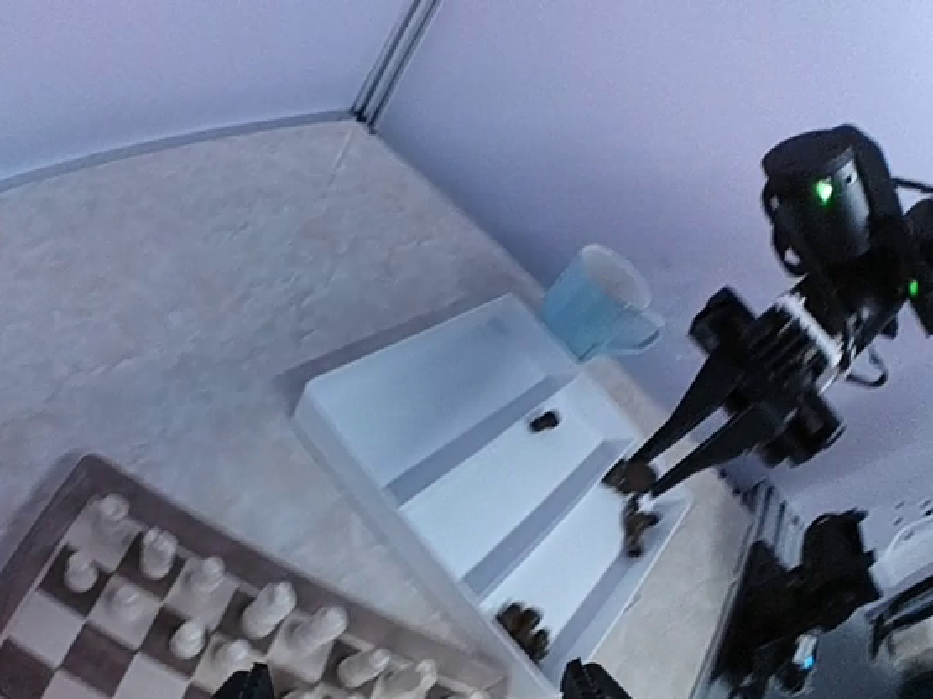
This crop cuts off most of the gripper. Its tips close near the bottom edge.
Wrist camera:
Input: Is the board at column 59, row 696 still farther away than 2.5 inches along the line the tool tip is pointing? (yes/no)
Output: yes
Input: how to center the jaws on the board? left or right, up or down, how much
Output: left 6.6 inches, then down 5.4 inches
